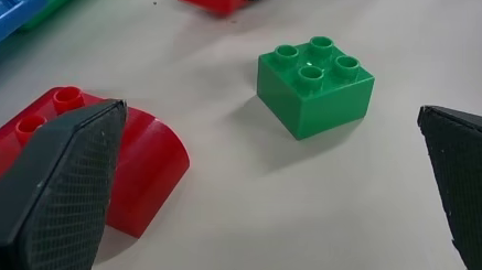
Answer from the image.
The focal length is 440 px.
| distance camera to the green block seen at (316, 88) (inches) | 6.0 |
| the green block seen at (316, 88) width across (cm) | 4.0 |
